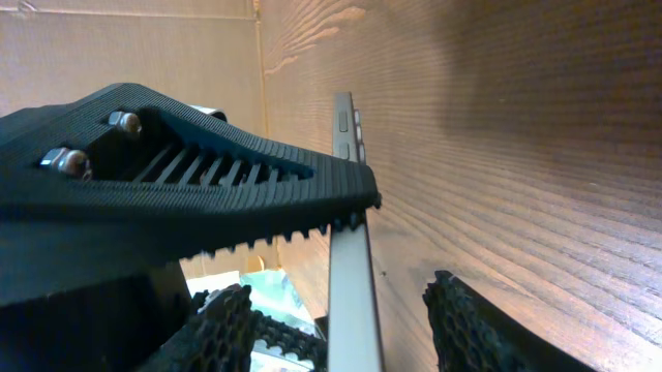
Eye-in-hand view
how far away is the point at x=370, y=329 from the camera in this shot The depth is 5.9 cm.
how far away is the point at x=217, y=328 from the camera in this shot The depth is 7.1 cm.
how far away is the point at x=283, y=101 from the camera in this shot The depth is 59.5 cm.
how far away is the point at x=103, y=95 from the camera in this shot The depth is 8.9 cm.
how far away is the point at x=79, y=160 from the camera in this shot The depth is 6.8 cm.
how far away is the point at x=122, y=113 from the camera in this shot The depth is 8.4 cm.
